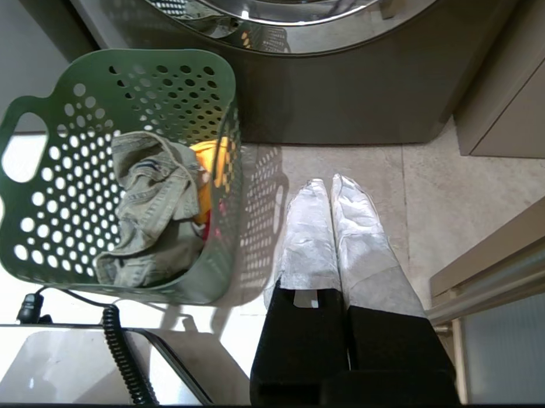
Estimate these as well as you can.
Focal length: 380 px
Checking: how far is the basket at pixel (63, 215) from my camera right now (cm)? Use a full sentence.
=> Along the camera's viewing axis, the basket at pixel (63, 215) is 61.0 cm out.
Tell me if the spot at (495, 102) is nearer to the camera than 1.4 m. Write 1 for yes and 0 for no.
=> 1
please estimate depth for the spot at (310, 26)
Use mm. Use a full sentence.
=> Relative to the camera, the spot at (310, 26) sits at a depth of 537 mm.
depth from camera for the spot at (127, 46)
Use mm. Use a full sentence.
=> The spot at (127, 46) sits 642 mm from the camera.
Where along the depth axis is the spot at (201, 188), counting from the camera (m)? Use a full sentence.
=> The estimated depth of the spot at (201, 188) from the camera is 0.670 m.
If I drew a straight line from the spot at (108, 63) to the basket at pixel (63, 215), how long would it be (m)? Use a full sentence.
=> The straight-line distance between the spot at (108, 63) and the basket at pixel (63, 215) is 0.256 m.
